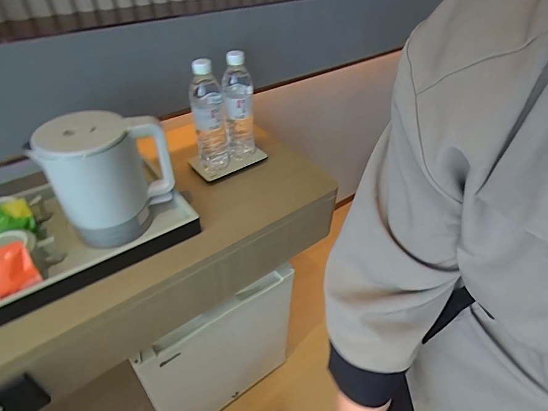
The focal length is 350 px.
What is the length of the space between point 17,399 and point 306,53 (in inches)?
34.87

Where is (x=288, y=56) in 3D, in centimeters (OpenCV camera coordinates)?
(3.5, -36.2, 85.1)

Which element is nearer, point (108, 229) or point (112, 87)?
point (108, 229)

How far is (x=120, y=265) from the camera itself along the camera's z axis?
55.7 cm

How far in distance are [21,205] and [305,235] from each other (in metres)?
0.524

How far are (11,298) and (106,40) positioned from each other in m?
0.445

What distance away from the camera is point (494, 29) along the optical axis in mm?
190

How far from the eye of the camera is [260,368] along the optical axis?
3.509 ft

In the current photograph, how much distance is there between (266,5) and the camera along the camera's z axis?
75.4 cm

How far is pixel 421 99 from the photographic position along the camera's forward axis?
22.8 centimetres

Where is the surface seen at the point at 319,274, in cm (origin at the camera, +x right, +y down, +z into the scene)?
(17.6, 26.4, 134.3)

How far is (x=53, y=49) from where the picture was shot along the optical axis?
1.908 feet

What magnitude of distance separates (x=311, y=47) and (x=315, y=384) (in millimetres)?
988

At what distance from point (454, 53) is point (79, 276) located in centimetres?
54.3

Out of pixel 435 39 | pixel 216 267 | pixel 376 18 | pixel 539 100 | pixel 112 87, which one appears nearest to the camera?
pixel 539 100

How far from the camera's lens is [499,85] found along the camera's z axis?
18.8 centimetres

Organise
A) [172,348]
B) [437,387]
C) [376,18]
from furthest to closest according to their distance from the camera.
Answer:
[376,18] > [172,348] > [437,387]

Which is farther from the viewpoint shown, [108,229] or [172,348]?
[172,348]

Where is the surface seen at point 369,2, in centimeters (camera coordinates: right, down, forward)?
(26.8, -56.5, 97.6)

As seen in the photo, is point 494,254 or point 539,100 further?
point 494,254

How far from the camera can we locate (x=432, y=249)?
0.307 m

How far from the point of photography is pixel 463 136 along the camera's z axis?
203mm

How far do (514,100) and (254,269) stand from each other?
1.940 feet
